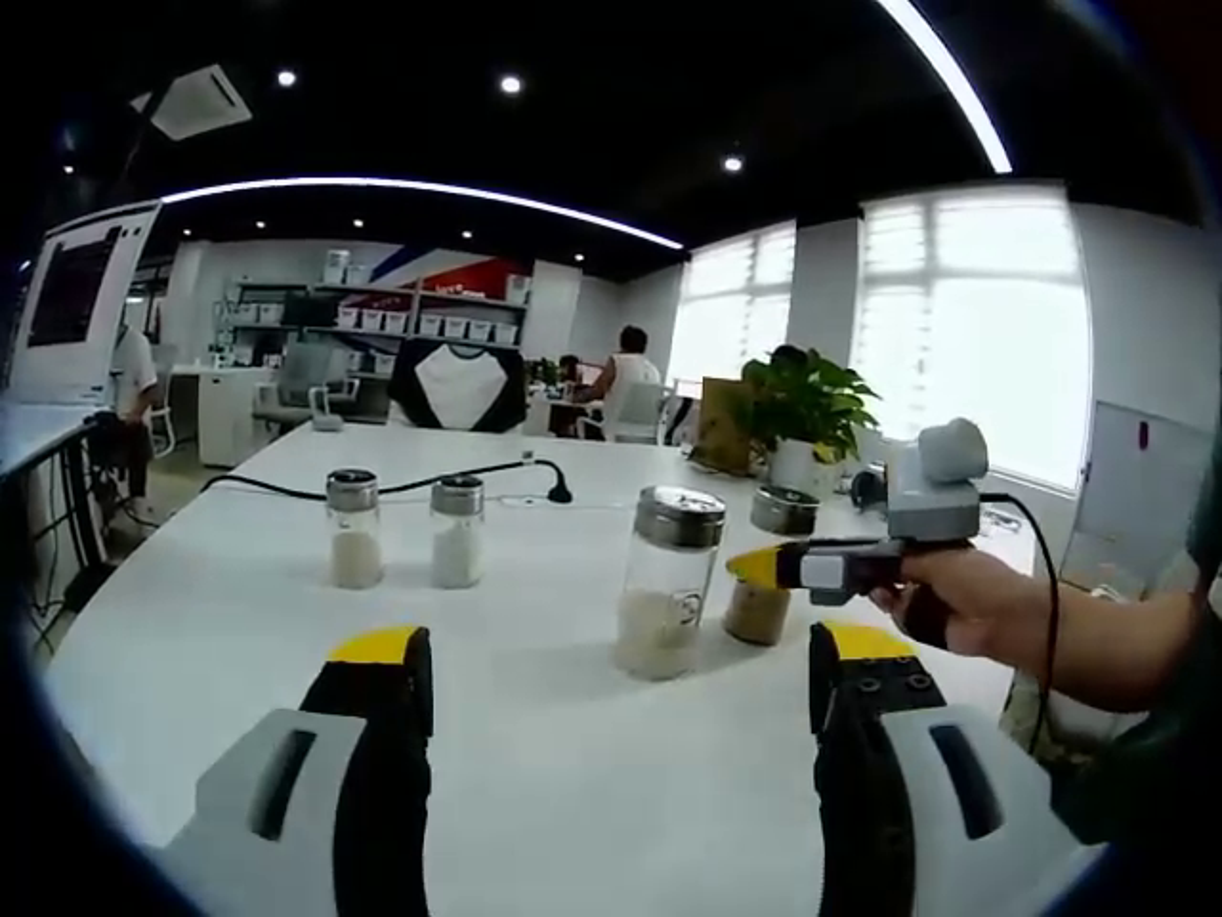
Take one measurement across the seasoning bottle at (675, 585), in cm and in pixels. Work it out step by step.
Physical size ≈ 4.9 cm
Endpoints: (626, 575), (705, 591)
Apparent size = sqrt((705 - 626)^2 + (591 - 575)^2) = 81 px
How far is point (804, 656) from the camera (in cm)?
27.1
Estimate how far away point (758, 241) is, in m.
3.25
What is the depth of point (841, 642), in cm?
8.7
